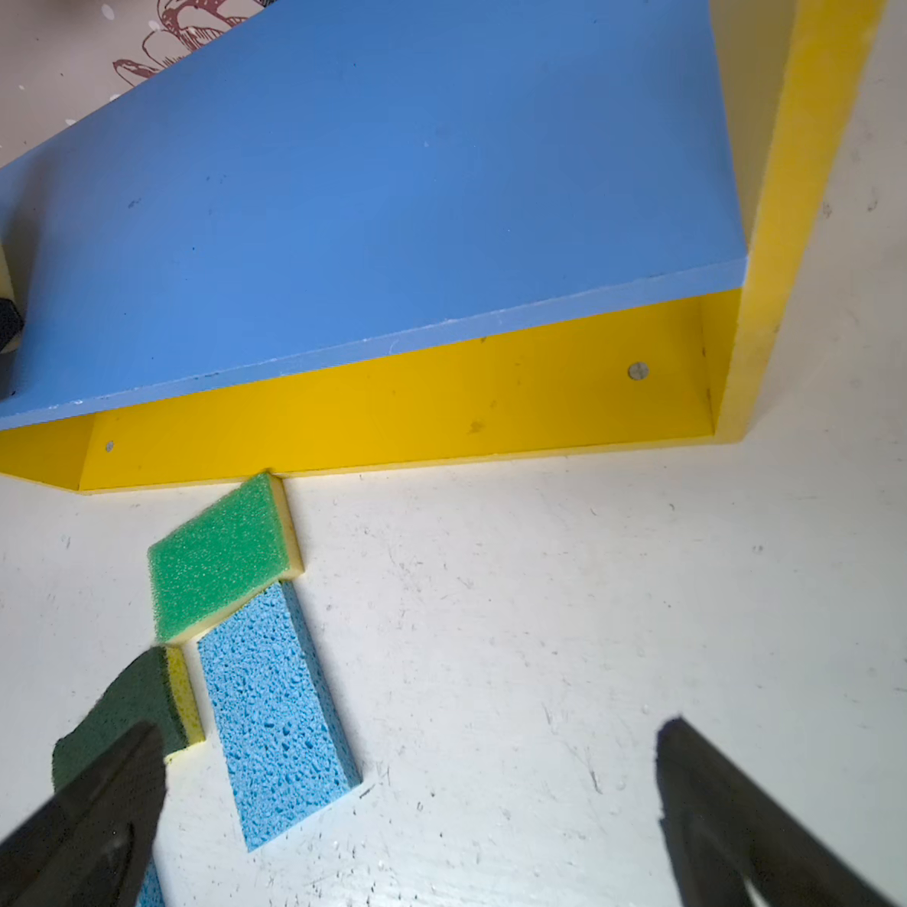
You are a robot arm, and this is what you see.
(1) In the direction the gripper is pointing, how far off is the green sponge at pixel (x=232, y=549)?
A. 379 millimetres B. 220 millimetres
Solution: B.
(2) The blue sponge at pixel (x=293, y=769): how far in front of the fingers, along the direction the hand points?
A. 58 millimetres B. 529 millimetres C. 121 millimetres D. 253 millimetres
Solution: C.
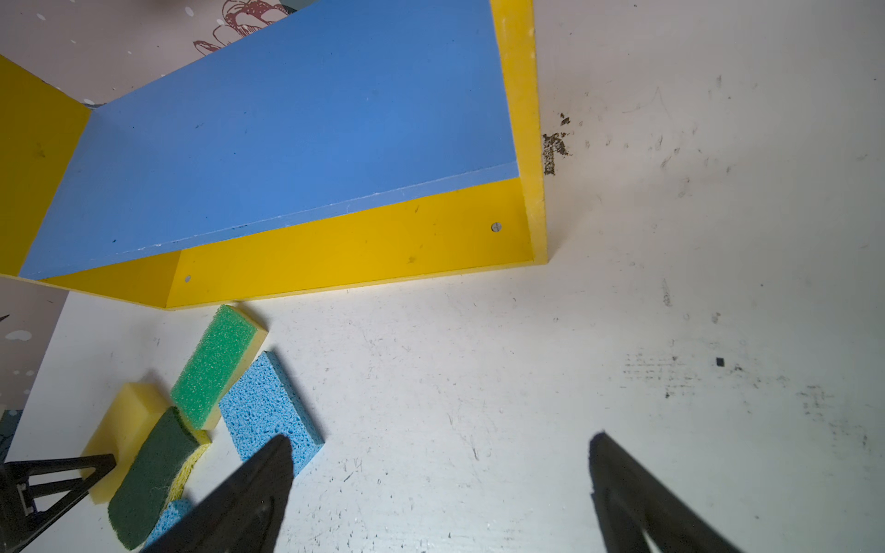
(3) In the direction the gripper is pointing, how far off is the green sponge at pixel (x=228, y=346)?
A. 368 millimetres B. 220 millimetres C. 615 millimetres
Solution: B.
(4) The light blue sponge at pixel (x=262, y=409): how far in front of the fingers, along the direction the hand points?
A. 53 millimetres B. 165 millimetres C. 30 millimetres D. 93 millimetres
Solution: B.
